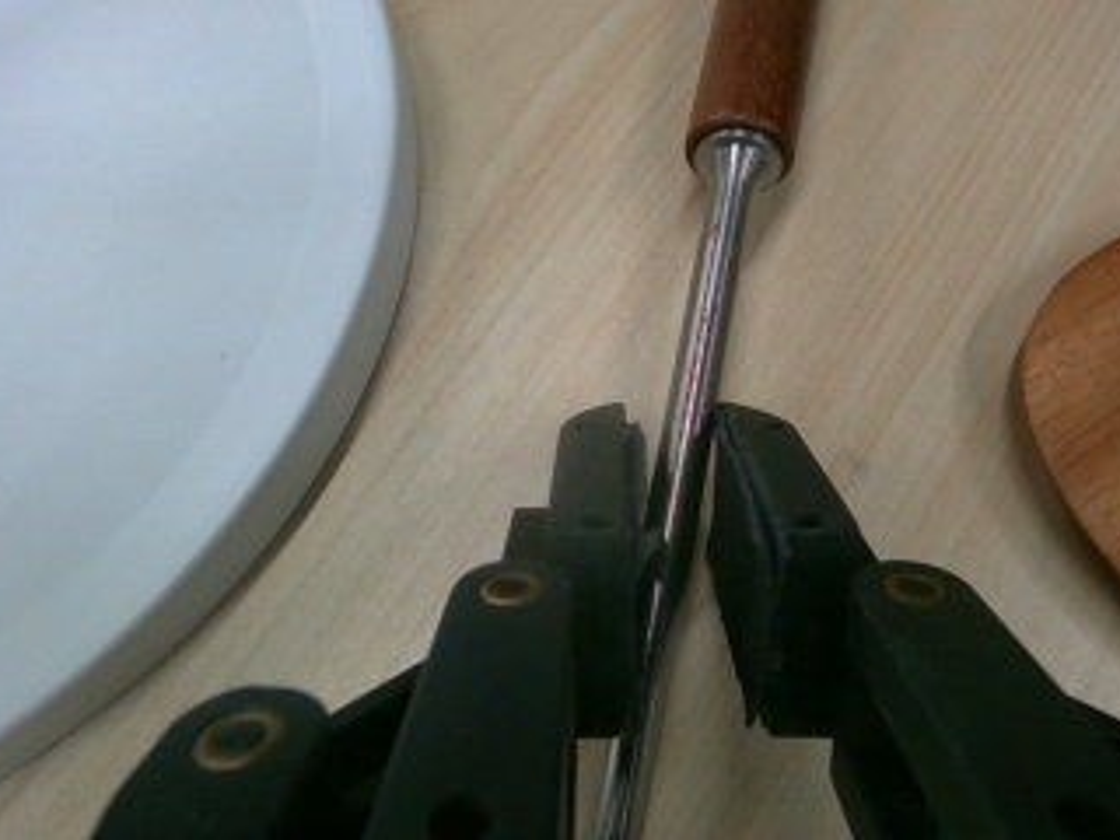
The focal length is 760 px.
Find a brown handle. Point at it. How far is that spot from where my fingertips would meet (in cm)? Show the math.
Where the fingertips would meet: at (665, 470), depth ≈ 11.4 cm
Brown handle: at (750, 89), depth ≈ 10.2 cm
Ahead = object depth - fingertip depth = 10.2 - 11.4 = -1.2 cm
Right of the fingertips ≈ 1.1 cm
Down from the fingertips ≈ -5.2 cm
Total distance = sqrt(ahead^2 + right^2 + down^2) = sqrt((-1.2)^2 + 1.1^2 + (-5.2)^2) = 5.4 cm
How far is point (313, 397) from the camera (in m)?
0.11
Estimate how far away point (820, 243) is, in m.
0.13
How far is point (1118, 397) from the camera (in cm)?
11.3
